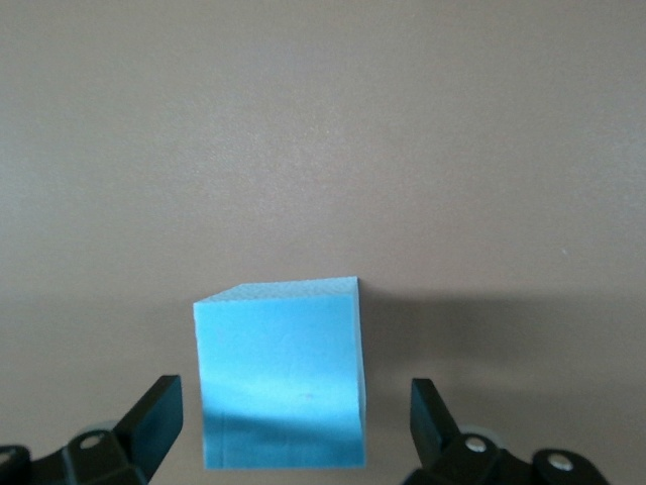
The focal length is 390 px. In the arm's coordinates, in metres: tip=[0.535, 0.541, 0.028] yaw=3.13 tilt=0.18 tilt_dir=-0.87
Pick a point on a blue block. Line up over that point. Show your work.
Blue block: at (281, 361)
Going straight down, the gripper lands at: (299, 386)
Gap right in the picture ≈ -0.001 m
Gap up in the picture ≈ 0.019 m
Picture right, in the arm's axes = (cos(yaw), sin(yaw)) = (cos(3.13), sin(3.13)) = (-1.000, 0.012)
Picture up, in the arm's axes = (-sin(yaw), cos(yaw)) = (-0.012, -1.000)
Move = gap right × picture right + gap up × picture up = -0.001 × (-1.000, 0.012) + 0.019 × (-0.012, -1.000) = (0.001, -0.019) m
Goal = tip + move = (0.535, 0.541) + (0.001, -0.019) = (0.536, 0.522) m
Distance to move = √(0.001² + (-0.019)²) = 0.019 m
Lined up already (within 0.02 m)? 0.019 < 0.02, so yes
